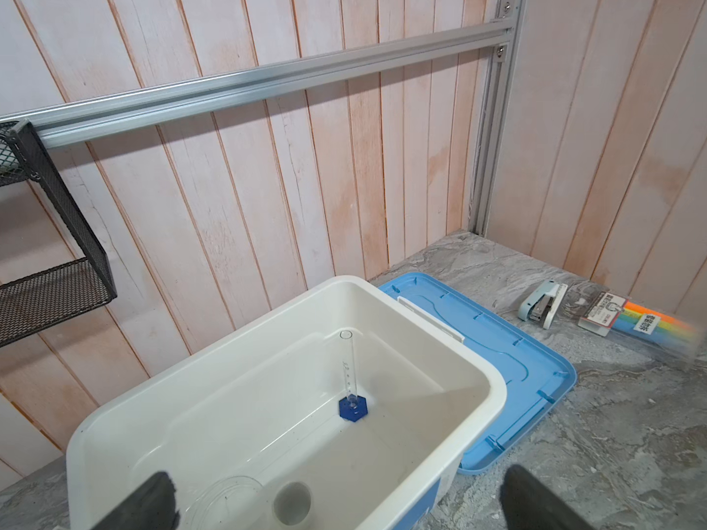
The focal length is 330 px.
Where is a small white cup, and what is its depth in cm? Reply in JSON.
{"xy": [292, 506], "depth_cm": 36.0}
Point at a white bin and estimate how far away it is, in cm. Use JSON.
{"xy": [236, 412], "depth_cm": 39.5}
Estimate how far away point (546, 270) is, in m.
0.662
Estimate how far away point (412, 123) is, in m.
0.616
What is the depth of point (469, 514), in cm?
36.3
